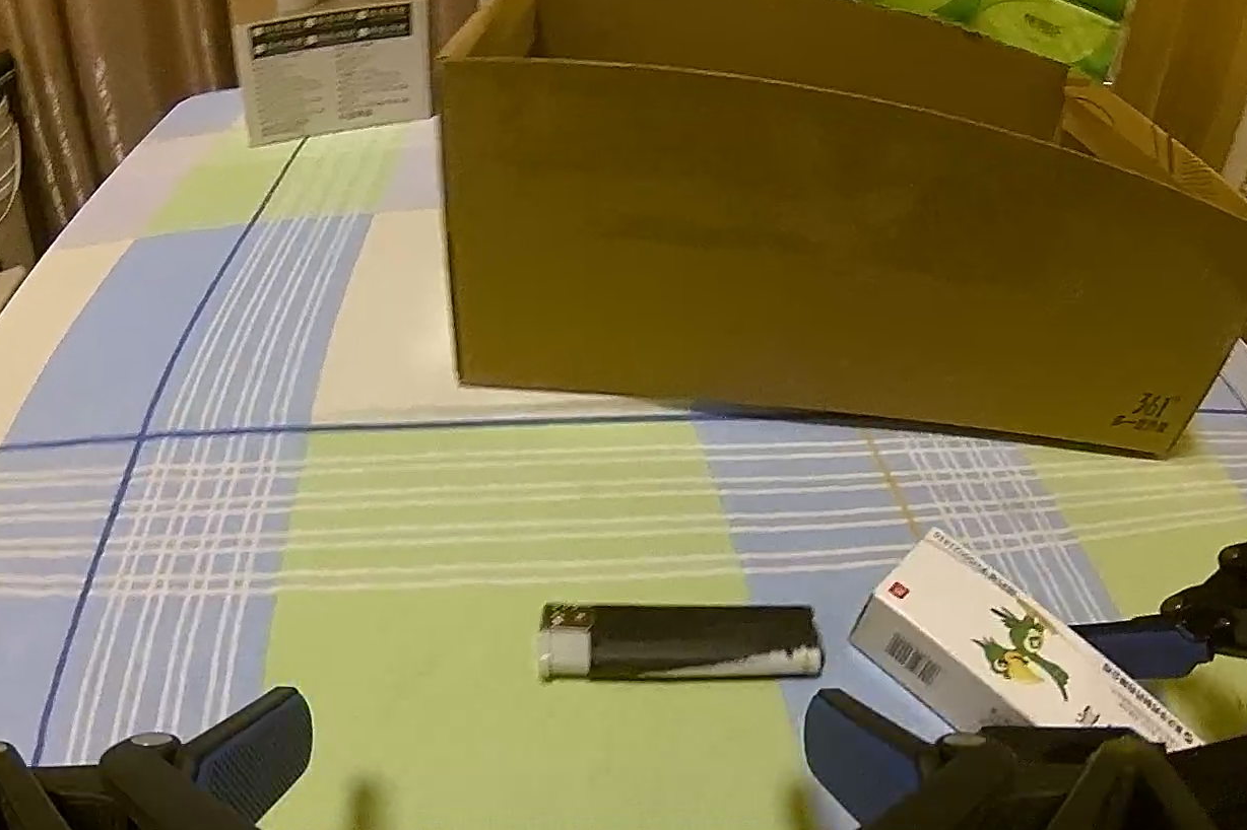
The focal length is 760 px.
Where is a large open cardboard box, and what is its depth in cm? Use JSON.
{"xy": [835, 271], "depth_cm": 23.2}
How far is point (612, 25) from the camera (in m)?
0.346
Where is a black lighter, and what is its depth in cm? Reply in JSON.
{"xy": [681, 642], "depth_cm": 20.6}
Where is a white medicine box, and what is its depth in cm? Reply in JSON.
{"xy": [986, 647], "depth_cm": 18.3}
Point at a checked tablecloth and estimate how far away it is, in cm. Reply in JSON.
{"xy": [376, 527], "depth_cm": 24.0}
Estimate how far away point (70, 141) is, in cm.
110.8
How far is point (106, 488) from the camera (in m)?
0.247
